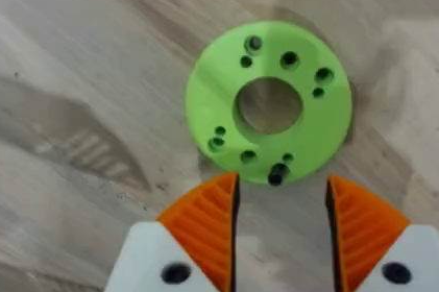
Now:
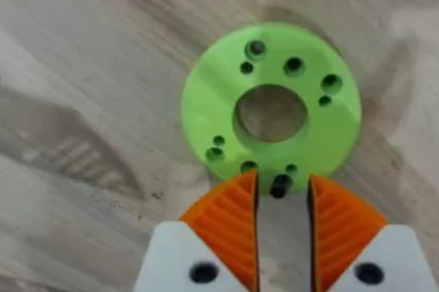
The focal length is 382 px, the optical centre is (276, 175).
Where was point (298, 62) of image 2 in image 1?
[294, 56]
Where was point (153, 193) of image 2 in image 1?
[158, 184]
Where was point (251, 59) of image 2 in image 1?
[250, 54]
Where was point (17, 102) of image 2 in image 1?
[32, 97]
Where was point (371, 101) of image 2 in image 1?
[361, 94]
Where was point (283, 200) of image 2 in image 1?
[279, 189]
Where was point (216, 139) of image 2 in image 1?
[218, 129]
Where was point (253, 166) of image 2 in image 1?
[252, 155]
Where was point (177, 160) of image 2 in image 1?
[181, 151]
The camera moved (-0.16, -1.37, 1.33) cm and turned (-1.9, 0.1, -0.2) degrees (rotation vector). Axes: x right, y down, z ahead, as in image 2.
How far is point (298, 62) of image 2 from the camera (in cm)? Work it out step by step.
Same point in image 1: (294, 56)
Lens distortion: small
With the camera's turn undone = (294, 56) rotated by (1.9, -0.1, 0.2) degrees = (294, 42)
Parallax in y = 42 - 62 = -20 px
Pixels from centre = 42 - 175 = -133 px
Depth = (focal length · move down - pixels from centre · move ahead) / parallax = (382 · (-1.37) - (-133) · 1.33) / (-20) = (-523.34 - (-176.89)) / (-20) = -346.45 / (-20) = 17.3 cm
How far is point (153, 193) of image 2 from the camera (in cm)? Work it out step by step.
Same point in image 1: (158, 184)
Lens distortion: small
With the camera's turn undone = (158, 184) rotated by (1.9, -0.1, 0.2) degrees = (157, 171)
Parallax in y = 171 - 193 = -22 px
Pixels from centre = 171 - 175 = -4 px
Depth = (focal length · move down - pixels from centre · move ahead) / parallax = (382 · (-1.37) - (-4) · 1.33) / (-22) = (-523.34 - (-5.32)) / (-22) = -518.02 / (-22) = 23.5 cm
